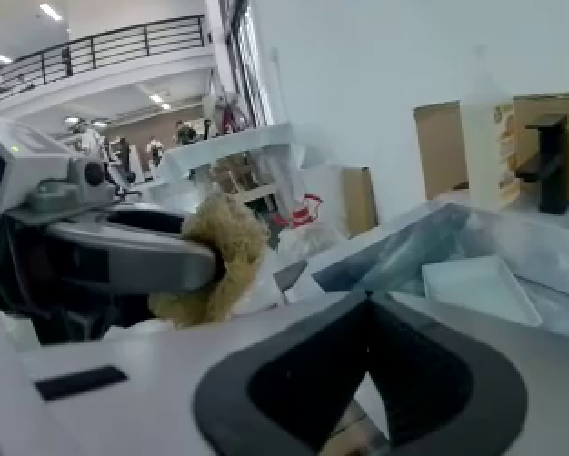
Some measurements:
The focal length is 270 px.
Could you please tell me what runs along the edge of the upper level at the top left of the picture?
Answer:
It is a dark railing.
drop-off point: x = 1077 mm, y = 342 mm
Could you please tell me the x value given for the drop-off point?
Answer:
The x value for the drop-off point is 1077 mm.
In three-dimensional space, how far apart are the point at x=480, y=287 and the spot at pixel x=242, y=177 (cm)? Number only.
Answer:
211.4
Depth check: is the spot at pixel x=348, y=195 in front of the spot at pixel x=188, y=257 from the camera's point of view?
Answer:
No.
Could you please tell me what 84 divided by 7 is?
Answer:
84 divided by 7 is 12.
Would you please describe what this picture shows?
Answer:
The picture shows a robotic gripper holding a tan, spongy-looking item beside a sink-like basin with a pale tray in it, in a bright indoor space with a railed upper level and people in the background.
How far is the spot at pixel x=349, y=151 from me, looking through this camera (cm)? Number only.
Answer:
120.6
